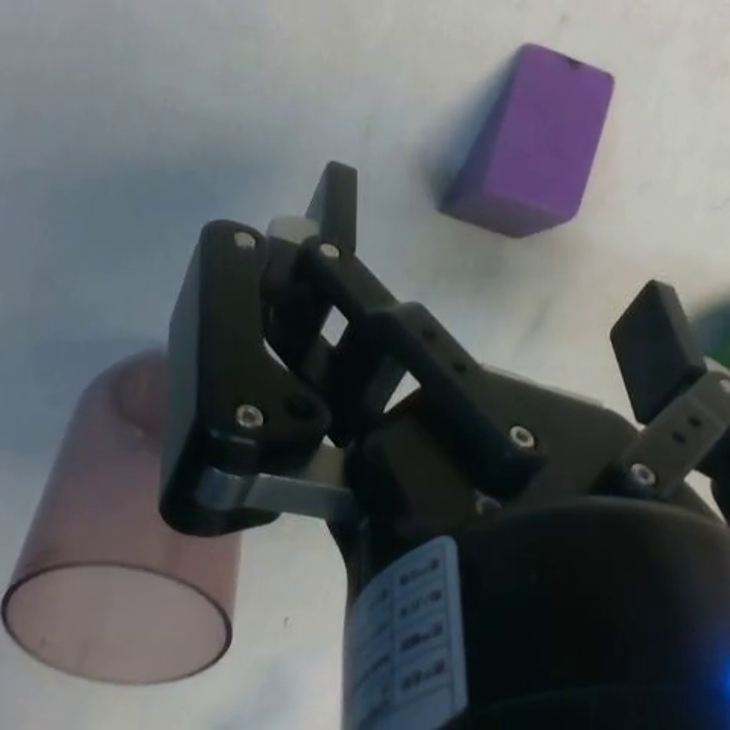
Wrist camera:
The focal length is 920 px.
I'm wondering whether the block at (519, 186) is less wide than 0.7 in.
no

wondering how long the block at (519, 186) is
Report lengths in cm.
5.5 cm

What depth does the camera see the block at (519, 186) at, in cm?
25.5 cm

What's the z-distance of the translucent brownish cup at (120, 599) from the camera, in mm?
270 mm

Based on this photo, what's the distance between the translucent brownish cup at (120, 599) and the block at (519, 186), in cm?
16.4 cm

